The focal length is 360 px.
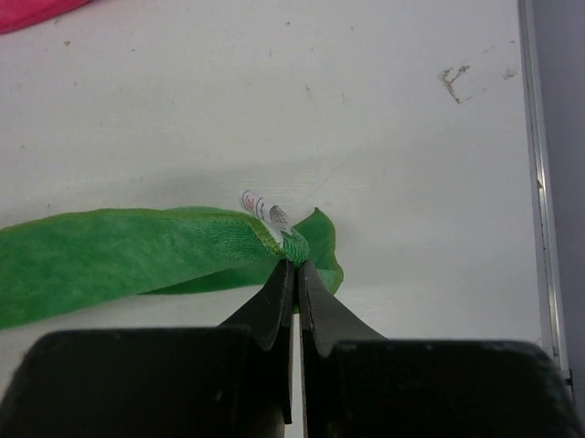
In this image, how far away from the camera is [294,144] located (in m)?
0.410

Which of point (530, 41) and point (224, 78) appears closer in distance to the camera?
point (224, 78)

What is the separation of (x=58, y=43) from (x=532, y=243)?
59.2 cm

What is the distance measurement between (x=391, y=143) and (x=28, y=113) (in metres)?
0.405

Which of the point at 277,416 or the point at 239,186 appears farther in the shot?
the point at 239,186

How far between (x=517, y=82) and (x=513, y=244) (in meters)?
0.198

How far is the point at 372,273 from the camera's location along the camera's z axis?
0.410 m

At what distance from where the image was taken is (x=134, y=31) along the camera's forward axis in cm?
40.1

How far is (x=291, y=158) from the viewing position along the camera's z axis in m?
0.408

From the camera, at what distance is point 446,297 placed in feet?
1.365

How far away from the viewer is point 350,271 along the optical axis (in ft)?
1.339

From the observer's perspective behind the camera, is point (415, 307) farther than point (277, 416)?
Yes

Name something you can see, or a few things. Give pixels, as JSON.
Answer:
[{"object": "small white label", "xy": [264, 209]}]

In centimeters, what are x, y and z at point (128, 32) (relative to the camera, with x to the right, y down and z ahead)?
(-19.3, -21.7, 40.0)

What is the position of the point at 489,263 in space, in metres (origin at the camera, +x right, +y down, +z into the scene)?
(0.224, 0.046, 0.422)

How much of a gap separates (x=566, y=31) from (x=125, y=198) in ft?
1.813

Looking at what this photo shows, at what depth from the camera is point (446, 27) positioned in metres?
0.431

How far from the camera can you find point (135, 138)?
0.396 m
